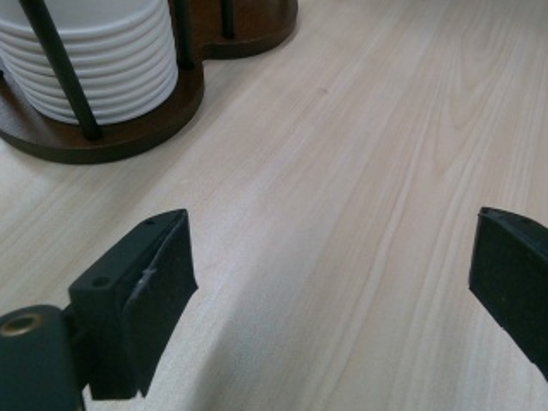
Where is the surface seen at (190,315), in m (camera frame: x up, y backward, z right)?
(-0.042, -0.143, -0.031)

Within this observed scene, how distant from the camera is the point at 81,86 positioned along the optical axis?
0.512 feet

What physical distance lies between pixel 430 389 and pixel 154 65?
6.95 inches

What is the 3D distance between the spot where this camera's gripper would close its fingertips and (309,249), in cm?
5.1

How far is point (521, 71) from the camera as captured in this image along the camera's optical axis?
25.2 cm

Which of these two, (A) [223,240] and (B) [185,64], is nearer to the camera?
(A) [223,240]

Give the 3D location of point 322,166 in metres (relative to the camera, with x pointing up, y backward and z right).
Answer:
(0.020, -0.188, 0.025)

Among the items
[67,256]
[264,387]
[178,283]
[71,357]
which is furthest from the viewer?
[67,256]

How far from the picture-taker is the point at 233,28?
0.23 meters

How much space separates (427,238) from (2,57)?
20.0cm

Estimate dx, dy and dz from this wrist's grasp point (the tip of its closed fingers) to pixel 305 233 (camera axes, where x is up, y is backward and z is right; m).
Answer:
(-0.005, -0.053, -0.002)

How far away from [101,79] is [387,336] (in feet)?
0.51

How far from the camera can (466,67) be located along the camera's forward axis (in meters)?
0.25

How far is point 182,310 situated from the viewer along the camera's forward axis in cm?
9.6

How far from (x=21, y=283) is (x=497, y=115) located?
0.858 ft

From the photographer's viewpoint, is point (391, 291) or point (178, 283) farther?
point (391, 291)

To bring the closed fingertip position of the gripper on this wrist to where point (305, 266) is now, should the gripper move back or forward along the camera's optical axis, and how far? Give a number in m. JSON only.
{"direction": "forward", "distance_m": 0.045}

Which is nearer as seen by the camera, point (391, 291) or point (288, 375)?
point (288, 375)

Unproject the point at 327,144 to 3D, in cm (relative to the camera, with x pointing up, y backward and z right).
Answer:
(3.2, -19.7, 2.9)

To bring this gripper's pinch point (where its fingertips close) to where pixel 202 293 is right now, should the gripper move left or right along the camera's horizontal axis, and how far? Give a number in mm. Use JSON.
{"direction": "left", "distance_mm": 44}

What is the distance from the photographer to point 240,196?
0.17 meters

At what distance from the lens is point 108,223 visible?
0.16 metres

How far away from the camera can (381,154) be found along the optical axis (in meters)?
0.20

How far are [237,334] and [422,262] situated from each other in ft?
0.28

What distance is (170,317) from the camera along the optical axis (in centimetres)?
8.8

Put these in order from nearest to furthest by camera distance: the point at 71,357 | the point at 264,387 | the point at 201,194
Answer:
the point at 71,357 < the point at 264,387 < the point at 201,194
